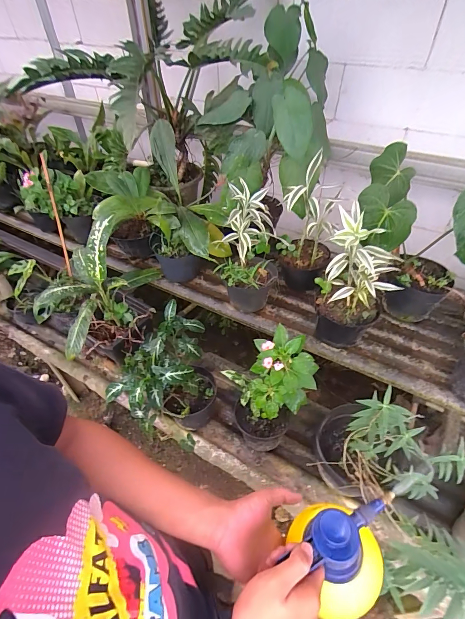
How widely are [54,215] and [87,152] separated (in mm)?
451

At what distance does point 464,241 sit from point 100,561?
0.90 m

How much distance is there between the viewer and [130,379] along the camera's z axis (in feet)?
3.08

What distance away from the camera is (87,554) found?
26.9 cm

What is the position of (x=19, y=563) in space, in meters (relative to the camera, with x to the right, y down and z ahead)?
(-0.137, 0.164, 0.210)

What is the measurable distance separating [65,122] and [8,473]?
8.419 feet

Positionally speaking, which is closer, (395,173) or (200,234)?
(395,173)

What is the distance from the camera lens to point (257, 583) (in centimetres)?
33.4

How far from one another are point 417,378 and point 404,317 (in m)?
0.22

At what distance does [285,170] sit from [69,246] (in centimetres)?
99.6

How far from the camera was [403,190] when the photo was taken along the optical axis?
2.745 feet

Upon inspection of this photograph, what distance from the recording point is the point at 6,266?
1.46 m

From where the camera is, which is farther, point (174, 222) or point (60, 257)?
point (60, 257)

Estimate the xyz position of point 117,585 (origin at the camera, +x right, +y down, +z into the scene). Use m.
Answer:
(-0.099, 0.239, 0.282)

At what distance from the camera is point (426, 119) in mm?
1280

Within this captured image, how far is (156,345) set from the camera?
3.449 ft

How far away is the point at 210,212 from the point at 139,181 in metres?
0.38

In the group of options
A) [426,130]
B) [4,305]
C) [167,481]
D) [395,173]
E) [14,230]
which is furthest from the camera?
[14,230]

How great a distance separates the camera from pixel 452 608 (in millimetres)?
468

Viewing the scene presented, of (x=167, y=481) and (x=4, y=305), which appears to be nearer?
(x=167, y=481)

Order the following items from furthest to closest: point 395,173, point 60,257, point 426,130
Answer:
point 60,257 > point 426,130 > point 395,173

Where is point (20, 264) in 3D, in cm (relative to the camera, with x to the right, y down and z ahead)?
(-91.8, -19.7, 141.3)

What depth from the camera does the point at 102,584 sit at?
0.892 ft
